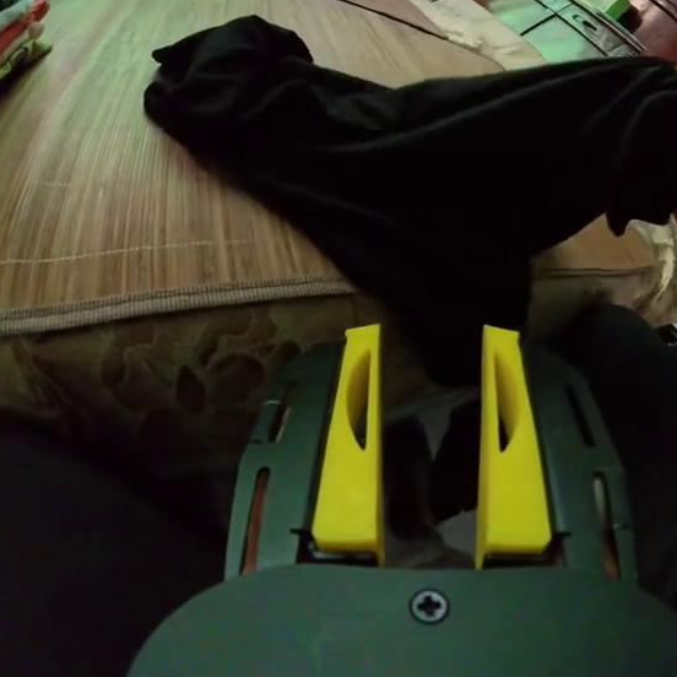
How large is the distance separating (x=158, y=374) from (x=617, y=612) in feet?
0.77

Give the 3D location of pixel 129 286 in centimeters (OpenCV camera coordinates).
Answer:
(-13.0, -3.0, 19.5)

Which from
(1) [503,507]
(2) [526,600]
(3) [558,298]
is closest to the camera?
(2) [526,600]

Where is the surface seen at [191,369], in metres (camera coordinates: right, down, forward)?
(-0.094, 0.019, 0.215)

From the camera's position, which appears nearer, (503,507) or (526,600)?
(526,600)

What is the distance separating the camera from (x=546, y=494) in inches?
2.42

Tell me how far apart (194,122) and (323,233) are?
0.489 feet

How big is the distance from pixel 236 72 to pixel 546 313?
41.0 cm

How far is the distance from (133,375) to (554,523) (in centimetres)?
22.5

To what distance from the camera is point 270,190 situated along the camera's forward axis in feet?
0.82

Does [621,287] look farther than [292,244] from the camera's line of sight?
Yes

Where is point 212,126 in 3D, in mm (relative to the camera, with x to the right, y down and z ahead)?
(-110, -165, 245)

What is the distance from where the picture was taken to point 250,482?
78 millimetres

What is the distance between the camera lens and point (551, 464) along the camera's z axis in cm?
6.6

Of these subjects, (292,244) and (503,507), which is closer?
(503,507)

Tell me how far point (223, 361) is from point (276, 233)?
3.74 inches

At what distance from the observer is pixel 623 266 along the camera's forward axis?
42.5 cm

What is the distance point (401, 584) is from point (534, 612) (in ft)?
0.07

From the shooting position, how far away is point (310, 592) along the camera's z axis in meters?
0.05

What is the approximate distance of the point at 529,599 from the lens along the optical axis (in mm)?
40

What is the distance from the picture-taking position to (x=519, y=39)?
0.81 meters

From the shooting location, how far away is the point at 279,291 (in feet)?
0.74

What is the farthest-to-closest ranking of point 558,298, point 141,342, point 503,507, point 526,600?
point 558,298 → point 141,342 → point 503,507 → point 526,600
